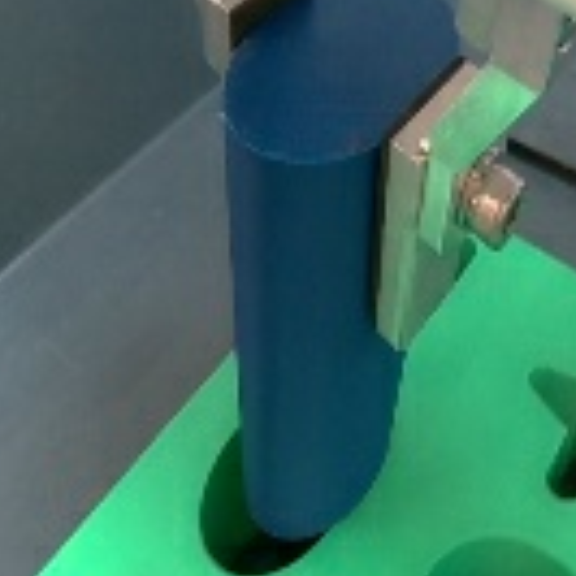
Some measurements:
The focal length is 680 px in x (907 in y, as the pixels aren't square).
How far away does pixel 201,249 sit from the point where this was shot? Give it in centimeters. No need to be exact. around 33 cm
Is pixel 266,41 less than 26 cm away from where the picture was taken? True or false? true
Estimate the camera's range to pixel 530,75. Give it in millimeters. around 99 mm
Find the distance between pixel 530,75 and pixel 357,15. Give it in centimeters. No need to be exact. around 4 cm
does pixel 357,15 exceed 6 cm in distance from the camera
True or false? true
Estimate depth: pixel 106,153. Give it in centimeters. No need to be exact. around 36 cm
